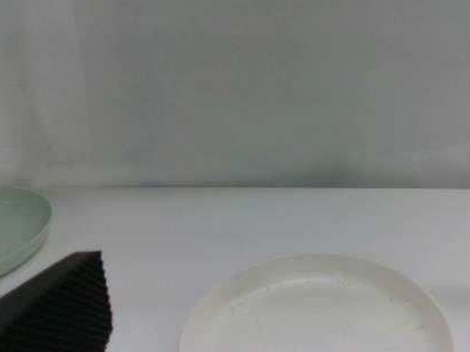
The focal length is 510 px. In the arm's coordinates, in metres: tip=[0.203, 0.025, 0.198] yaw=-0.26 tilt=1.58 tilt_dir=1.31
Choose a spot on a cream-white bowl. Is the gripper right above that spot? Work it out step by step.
Cream-white bowl: at (317, 309)
Going straight down, the gripper lands: below the image
Gap right in the image ≈ 0.003 m
Gap up in the image ≈ 0.233 m
Image right, in the arm's axes = (cos(yaw), sin(yaw)) = (cos(-0.26), sin(-0.26)) = (0.966, -0.257)
Image up, in the arm's axes = (-sin(yaw), cos(yaw)) = (0.257, 0.966)
Move = gap right × image right + gap up × image up = 0.003 × (0.966, -0.257) + 0.233 × (0.257, 0.966) = (0.063, 0.224) m
Goal = tip + move = (0.203, 0.025) + (0.063, 0.224) = (0.266, 0.249) m
Length of the move = √(0.063² + 0.224²) = 0.233 m
Lined up (within 0.02 m)? 0.233 ≥ 0.02, so no
